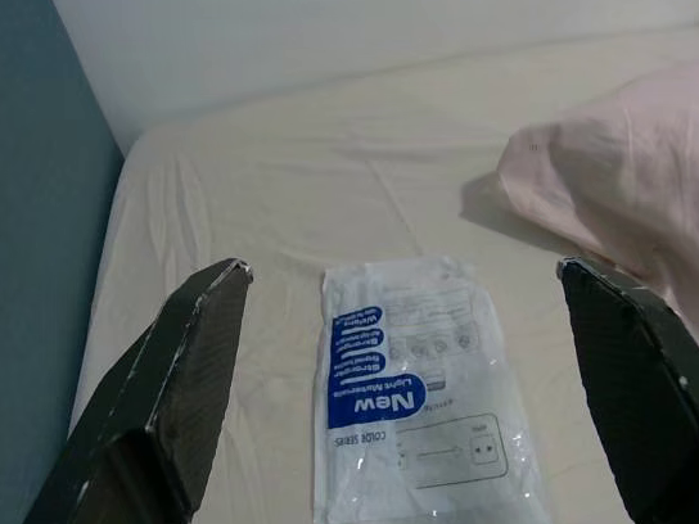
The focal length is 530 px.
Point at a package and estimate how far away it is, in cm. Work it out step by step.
Location: (423, 443)
Edges: (315, 394), (518, 394)
Size in the image = 518 − 315 = 203 px
Physical size ≈ 18.4 cm
Distance from the camera = focal length × physical size / size in the image = 530 × 18.4 / 203 = 48.0 cm
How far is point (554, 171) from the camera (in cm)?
56.0
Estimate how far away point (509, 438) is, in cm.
42.8
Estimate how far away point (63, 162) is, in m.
0.635
